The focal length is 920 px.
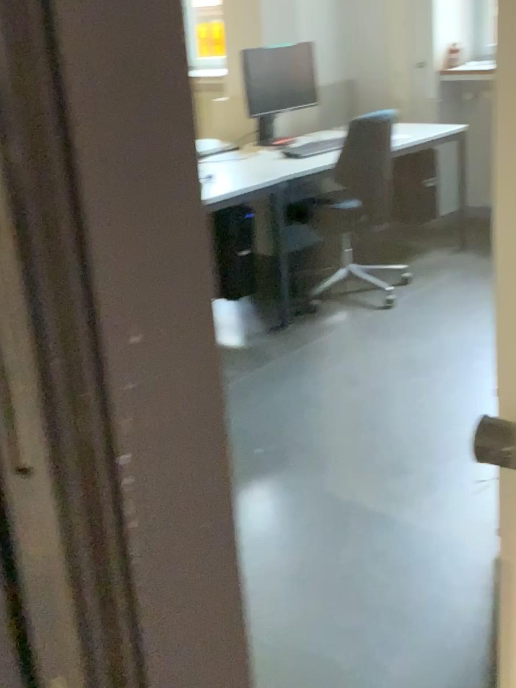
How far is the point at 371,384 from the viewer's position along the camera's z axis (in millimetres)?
2651

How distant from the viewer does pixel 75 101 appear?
276 millimetres

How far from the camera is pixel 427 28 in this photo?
2180mm

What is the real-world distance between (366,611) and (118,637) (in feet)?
7.11

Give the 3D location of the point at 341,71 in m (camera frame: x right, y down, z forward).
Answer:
(0.22, -0.72, 2.37)

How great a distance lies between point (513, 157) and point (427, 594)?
1.55 m

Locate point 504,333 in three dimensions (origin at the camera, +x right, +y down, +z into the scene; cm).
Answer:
(34, -2, 127)

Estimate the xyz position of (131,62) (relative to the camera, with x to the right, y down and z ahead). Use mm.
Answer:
(-40, -89, 286)

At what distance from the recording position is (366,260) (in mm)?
2520

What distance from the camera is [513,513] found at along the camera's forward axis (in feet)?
4.35

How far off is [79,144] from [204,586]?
18cm

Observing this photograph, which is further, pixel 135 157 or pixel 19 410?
pixel 19 410

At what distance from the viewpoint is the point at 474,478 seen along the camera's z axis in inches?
102

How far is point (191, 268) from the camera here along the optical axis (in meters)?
0.32

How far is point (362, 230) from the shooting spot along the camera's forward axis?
2.49m

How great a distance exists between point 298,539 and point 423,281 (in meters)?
0.87

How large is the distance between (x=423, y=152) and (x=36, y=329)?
2.11 meters

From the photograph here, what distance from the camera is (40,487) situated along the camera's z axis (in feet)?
1.14

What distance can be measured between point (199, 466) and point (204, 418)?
18mm
